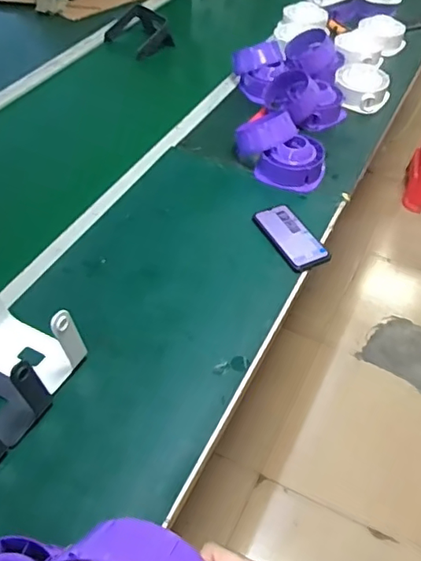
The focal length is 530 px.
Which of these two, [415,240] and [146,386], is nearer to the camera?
[146,386]

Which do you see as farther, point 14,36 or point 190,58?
point 190,58

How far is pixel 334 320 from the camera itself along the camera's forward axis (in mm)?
1879

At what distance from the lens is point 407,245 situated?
7.102 ft

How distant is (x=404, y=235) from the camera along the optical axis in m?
2.205

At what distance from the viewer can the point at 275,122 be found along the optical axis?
3.623 feet

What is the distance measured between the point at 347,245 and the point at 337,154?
888 mm

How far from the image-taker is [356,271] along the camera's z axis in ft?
6.615

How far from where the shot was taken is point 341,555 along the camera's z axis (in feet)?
4.452

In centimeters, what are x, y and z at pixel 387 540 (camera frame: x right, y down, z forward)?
(46.5, 68.3, 134.8)

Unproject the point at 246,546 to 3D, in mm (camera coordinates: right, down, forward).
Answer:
(97, 717, 1395)

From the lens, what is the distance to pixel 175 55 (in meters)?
1.979

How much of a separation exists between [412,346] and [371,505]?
0.626 meters

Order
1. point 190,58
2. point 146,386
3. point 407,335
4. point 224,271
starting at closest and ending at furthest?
1. point 146,386
2. point 224,271
3. point 407,335
4. point 190,58

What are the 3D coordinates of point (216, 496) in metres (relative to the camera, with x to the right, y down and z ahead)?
(0.015, 0.601, 1.444)

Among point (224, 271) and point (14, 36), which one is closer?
point (224, 271)

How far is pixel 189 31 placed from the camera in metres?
2.052

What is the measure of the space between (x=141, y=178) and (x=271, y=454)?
0.883 m

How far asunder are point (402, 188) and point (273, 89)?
128.9 cm

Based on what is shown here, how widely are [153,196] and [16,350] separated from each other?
1.321ft

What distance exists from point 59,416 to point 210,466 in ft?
2.704

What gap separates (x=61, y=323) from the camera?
0.711 metres

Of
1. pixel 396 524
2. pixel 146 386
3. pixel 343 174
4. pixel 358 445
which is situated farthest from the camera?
pixel 358 445
